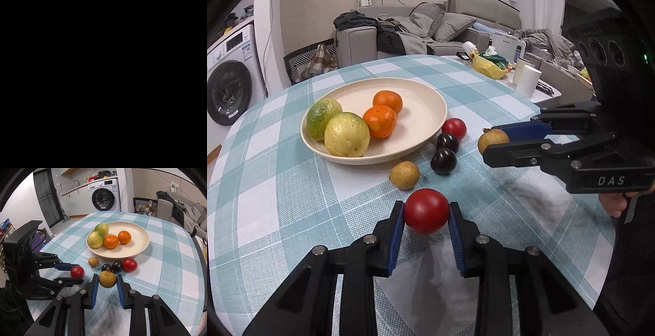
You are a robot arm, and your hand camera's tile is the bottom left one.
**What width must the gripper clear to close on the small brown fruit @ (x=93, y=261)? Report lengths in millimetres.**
Around 26 millimetres, I'd say.

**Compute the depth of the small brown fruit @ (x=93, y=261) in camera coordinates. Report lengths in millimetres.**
About 191 millimetres.

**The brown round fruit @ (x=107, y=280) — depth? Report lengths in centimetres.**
Its depth is about 11.3 centimetres.

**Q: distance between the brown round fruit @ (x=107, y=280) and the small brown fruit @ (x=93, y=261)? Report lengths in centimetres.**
Looks like 8.8 centimetres.

